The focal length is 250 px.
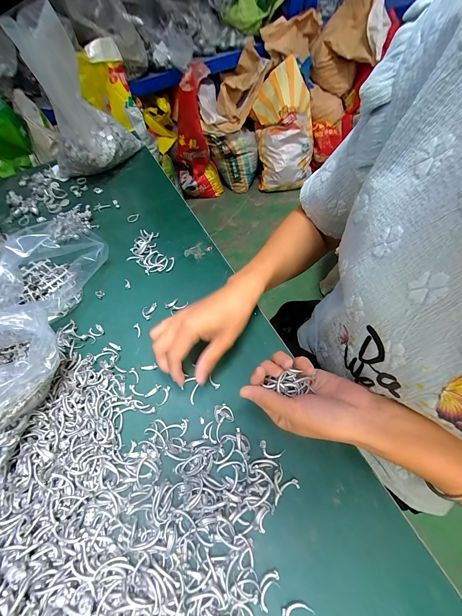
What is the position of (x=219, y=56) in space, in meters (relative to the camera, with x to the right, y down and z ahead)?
(-0.070, -1.340, 1.483)

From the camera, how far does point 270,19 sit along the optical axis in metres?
1.444

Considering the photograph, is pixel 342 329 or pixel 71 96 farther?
pixel 71 96

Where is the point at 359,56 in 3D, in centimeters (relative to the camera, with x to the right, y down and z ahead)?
(63.0, -123.0, 140.0)

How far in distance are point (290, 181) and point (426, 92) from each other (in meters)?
1.662

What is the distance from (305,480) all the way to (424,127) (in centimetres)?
30.6

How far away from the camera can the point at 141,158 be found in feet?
1.948

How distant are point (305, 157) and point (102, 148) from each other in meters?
1.468

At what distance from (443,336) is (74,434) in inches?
14.04

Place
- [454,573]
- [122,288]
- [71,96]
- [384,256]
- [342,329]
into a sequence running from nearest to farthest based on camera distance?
[384,256]
[342,329]
[122,288]
[71,96]
[454,573]

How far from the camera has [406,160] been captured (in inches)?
8.05

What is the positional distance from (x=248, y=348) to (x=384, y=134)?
236 millimetres

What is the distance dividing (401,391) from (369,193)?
0.166m

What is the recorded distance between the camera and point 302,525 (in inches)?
8.74

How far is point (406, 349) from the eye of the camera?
0.659 feet

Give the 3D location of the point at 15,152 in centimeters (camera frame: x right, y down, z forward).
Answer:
(-94.8, -66.7, 111.2)

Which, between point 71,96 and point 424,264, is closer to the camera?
point 424,264

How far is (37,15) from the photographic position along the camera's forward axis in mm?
371

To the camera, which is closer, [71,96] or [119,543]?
[119,543]

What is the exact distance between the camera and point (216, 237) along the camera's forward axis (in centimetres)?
150.3

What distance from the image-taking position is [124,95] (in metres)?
1.205

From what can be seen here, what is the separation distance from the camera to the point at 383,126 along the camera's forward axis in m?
0.223

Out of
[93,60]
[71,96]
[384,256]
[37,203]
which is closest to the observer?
[384,256]
